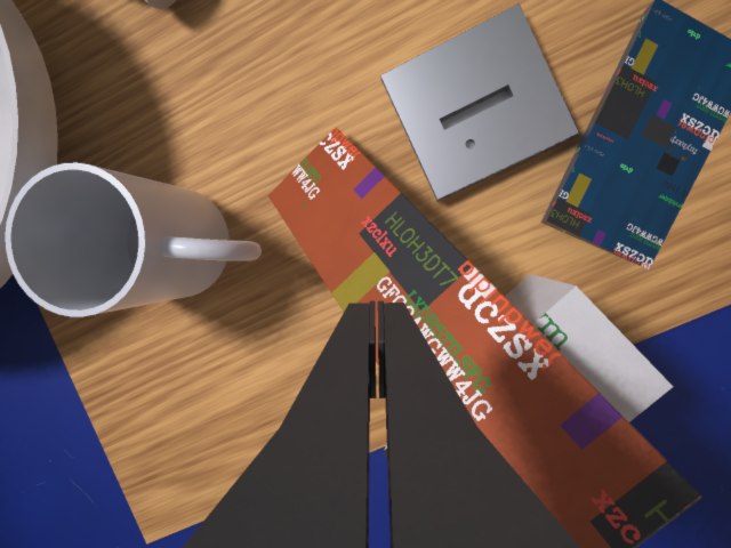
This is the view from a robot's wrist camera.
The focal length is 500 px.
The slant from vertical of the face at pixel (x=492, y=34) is 90 deg.
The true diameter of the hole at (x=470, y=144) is 0.5cm.
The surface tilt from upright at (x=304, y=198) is 53 deg.
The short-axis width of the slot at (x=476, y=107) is 0.7cm.
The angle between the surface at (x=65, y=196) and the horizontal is 90 deg.
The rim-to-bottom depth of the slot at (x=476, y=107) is 1.0cm.
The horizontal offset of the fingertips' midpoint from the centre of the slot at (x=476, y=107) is 10.4cm.
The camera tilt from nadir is 9 deg.
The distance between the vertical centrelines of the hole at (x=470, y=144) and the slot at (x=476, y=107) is 2.0cm.
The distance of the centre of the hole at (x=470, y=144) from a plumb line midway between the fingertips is 8.5cm.
